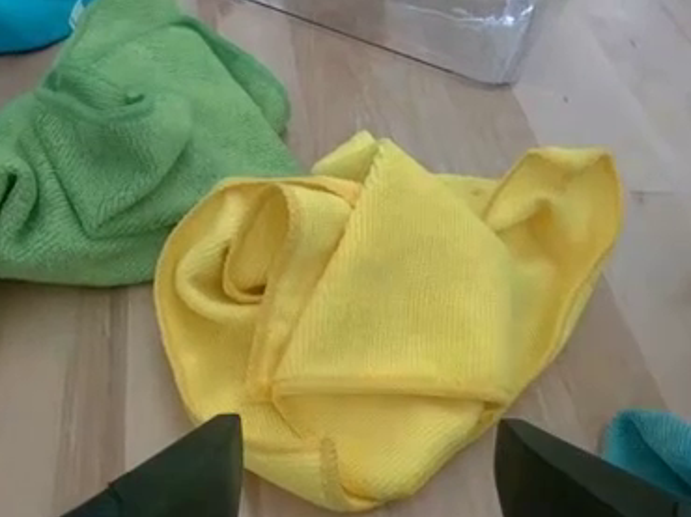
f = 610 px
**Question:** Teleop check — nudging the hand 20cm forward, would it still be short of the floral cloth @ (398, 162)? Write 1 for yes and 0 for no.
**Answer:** Can't see any floral cloth.

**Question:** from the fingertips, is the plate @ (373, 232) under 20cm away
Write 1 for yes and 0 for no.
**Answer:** Not in the image.

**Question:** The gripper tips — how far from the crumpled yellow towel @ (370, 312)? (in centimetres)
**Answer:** About 11.2cm.

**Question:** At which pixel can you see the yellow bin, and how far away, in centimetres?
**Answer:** No yellow bin in view.

